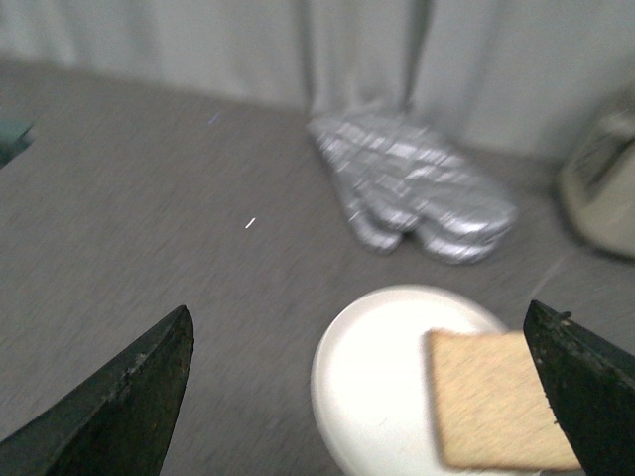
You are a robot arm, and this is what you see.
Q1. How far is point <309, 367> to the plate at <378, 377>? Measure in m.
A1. 0.061 metres

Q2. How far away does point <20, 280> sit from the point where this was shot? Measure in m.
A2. 0.387 metres

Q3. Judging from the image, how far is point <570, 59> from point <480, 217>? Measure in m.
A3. 0.253 metres

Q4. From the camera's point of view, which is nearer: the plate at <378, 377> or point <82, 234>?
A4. The plate at <378, 377>

